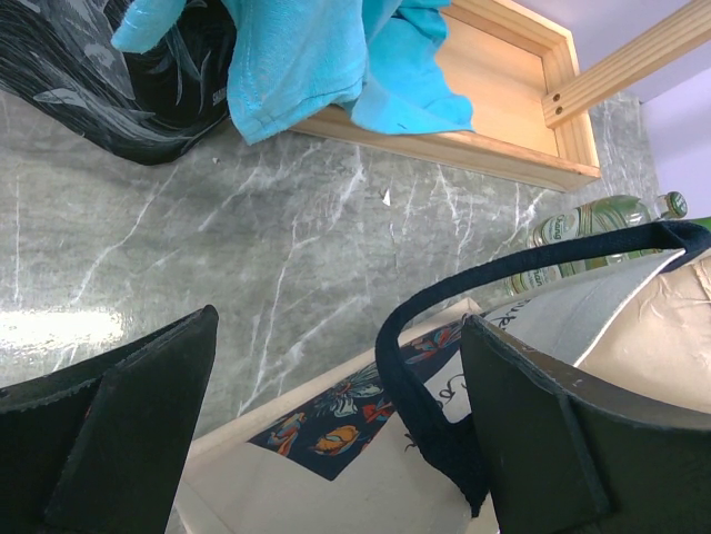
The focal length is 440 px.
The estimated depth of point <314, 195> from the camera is four hundred twenty-one millimetres.
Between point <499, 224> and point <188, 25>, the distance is four hundred fourteen millimetres.
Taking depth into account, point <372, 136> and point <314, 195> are eighty-nine millimetres apart.
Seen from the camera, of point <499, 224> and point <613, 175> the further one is point <613, 175>.
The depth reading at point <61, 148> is three hundred twenty-two millimetres.
